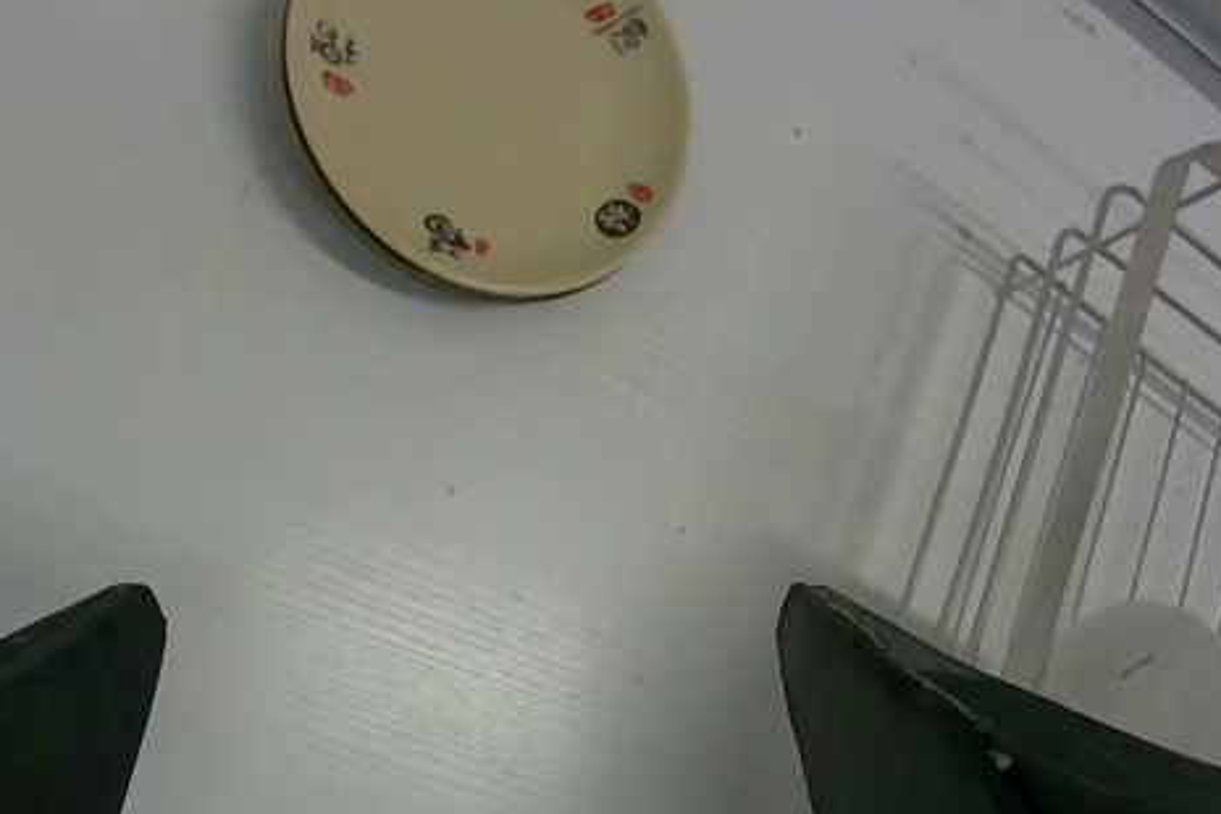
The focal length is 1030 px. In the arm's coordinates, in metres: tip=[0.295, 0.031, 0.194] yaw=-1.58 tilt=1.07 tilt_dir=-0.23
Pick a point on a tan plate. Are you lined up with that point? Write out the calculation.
Tan plate: pixel (489, 82)
Where the gripper would land if lowered vertically: (255, 626)
Gap right in the picture ≈ 0.073 m
Gap up in the picture ≈ 0.192 m
Picture right, in the arm's axes = (cos(yaw), sin(yaw)) = (cos(-1.58), sin(-1.58)) = (-0.009, -1.000)
Picture up, in the arm's axes = (-sin(yaw), cos(yaw)) = (1.000, -0.009)
Move = gap right × picture right + gap up × picture up = 0.073 × (-0.009, -1.000) + 0.192 × (1.000, -0.009) = (0.191, -0.075) m
Target = tip + move = (0.295, 0.031) + (0.191, -0.075) = (0.486, -0.044) m
Distance to move = √(0.191² + (-0.075)²) = 0.205 m
Lined up (within 0.02 m)? 0.205 ≥ 0.02, so no
